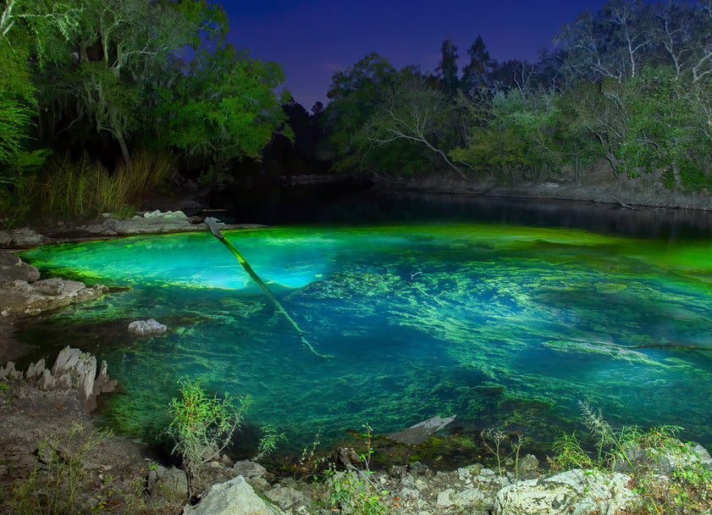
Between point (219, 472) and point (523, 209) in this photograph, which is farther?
point (523, 209)

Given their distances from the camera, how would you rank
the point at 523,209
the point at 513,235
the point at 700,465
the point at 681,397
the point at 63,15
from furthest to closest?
the point at 523,209
the point at 513,235
the point at 63,15
the point at 681,397
the point at 700,465

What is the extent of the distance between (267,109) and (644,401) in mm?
27078

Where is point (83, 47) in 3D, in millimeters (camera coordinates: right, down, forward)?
(-11301, -8720, 20933)

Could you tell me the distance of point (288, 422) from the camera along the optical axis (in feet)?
17.5

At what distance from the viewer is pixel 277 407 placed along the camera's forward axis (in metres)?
5.61

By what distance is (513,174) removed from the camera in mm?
38443

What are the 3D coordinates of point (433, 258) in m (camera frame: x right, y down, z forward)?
(2.05, 0.03, 13.91)

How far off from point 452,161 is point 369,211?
55.2 ft

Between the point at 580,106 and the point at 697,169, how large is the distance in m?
6.97

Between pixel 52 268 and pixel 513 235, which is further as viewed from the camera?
pixel 513 235

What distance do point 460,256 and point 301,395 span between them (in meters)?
9.18

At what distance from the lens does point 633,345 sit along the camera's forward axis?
296 inches

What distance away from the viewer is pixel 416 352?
7.25 m

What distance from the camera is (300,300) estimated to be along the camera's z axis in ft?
31.9

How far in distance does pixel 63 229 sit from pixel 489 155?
27.7m

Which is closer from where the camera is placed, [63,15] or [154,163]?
[63,15]

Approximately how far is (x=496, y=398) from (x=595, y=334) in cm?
291

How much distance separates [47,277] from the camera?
418 inches

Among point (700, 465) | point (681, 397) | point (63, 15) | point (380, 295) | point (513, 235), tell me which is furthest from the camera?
point (513, 235)

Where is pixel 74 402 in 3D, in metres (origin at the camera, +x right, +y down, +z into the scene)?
(-2.89, 1.49, 5.23)

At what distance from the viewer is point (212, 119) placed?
85.3 ft

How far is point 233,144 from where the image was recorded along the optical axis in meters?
29.2
